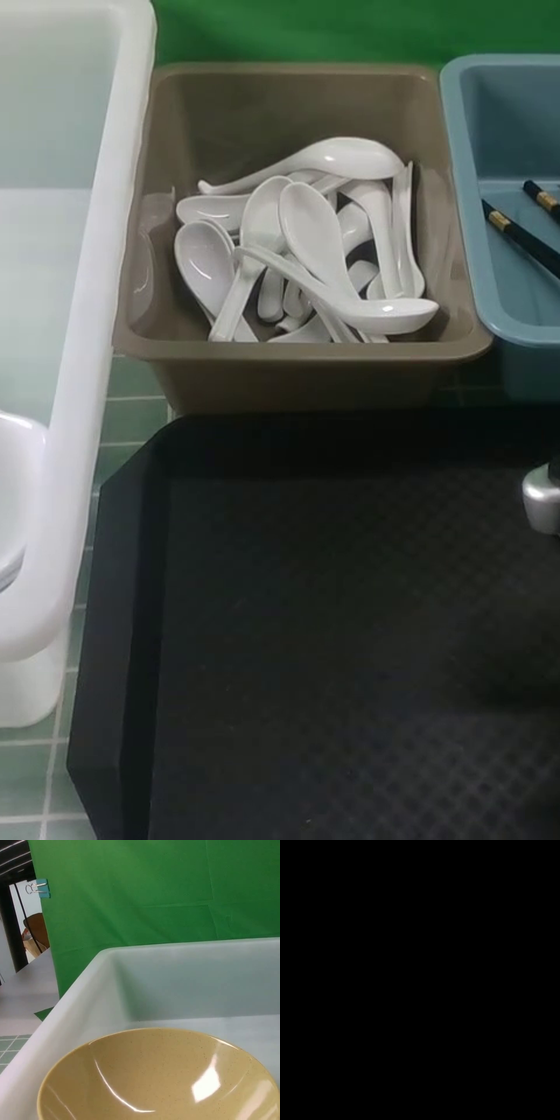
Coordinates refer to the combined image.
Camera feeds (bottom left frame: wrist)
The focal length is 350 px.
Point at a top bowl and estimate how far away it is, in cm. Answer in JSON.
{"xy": [158, 1077], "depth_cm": 42.0}
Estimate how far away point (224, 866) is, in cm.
61.5
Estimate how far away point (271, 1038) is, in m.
0.607
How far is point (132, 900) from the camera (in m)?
0.646
